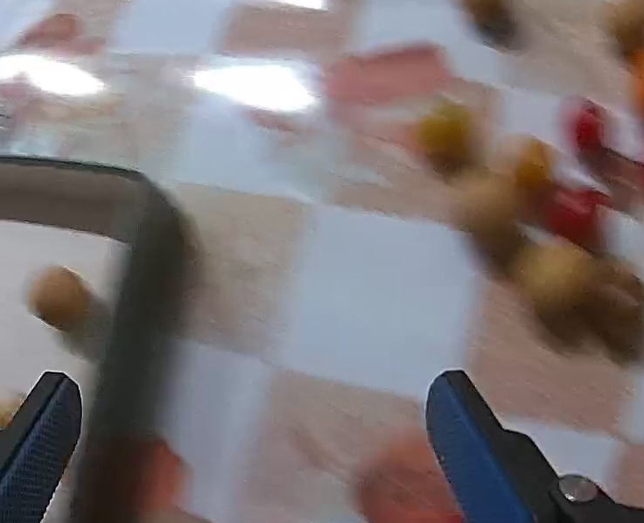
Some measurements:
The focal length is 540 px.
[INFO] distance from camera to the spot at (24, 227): 23cm
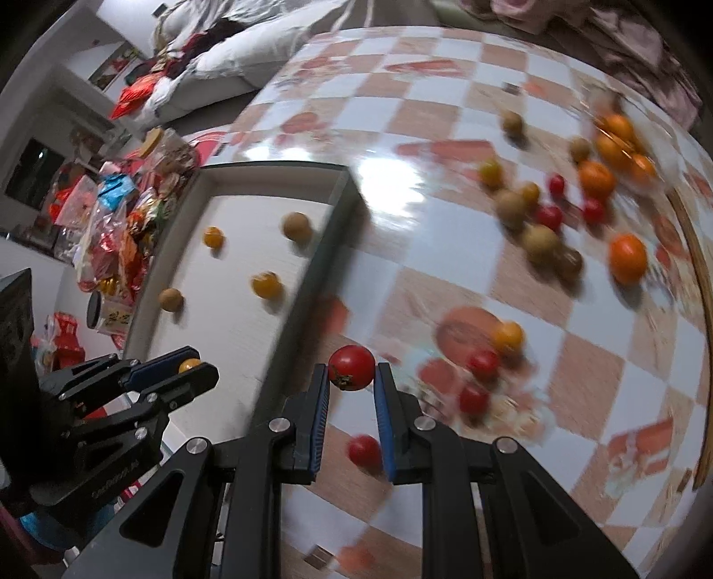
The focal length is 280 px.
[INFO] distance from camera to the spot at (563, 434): 13cm
